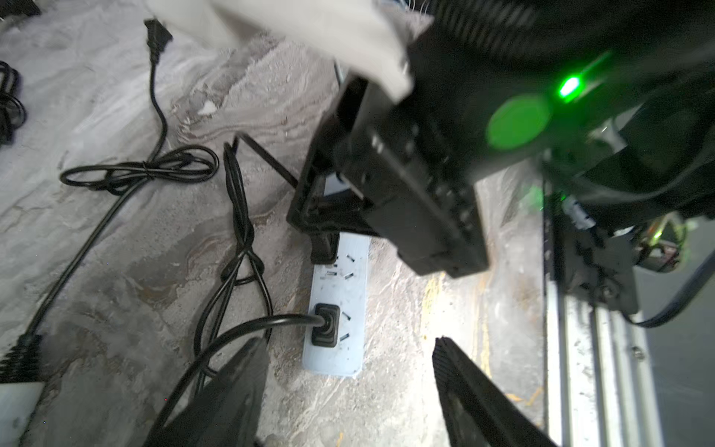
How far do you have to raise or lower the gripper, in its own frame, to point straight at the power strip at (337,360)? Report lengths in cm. It's 8.3 centimetres down.
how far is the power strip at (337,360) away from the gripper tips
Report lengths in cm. Distance is 9.9 centimetres.
